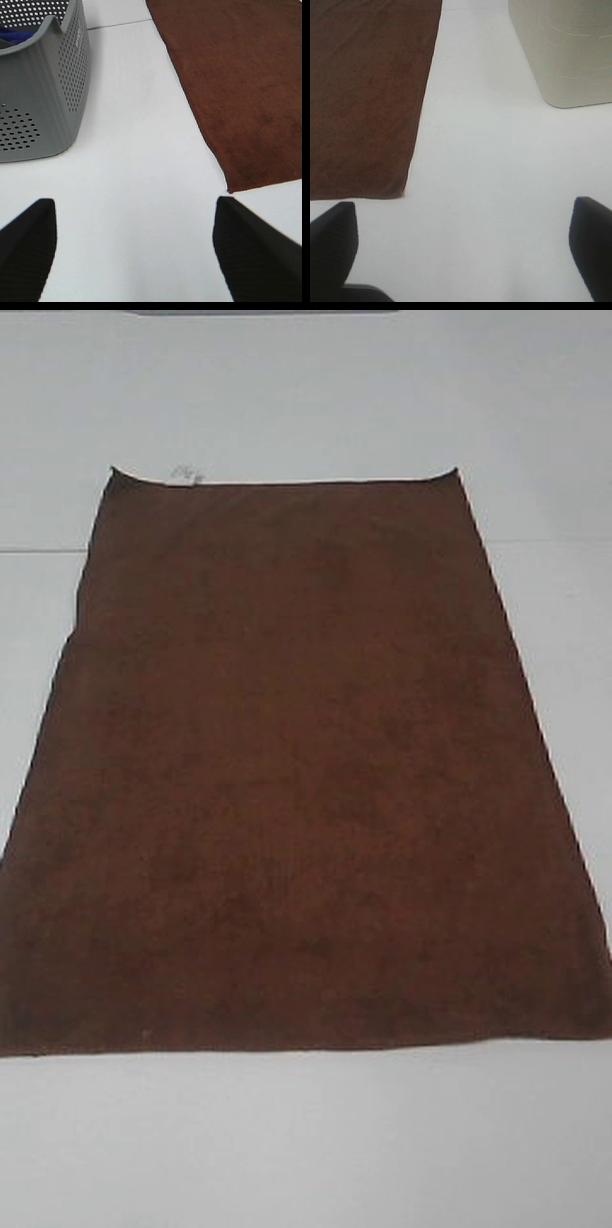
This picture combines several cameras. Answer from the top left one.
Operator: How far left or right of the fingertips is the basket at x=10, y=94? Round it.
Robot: 14 centimetres left
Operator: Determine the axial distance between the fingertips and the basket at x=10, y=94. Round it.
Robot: About 25 centimetres
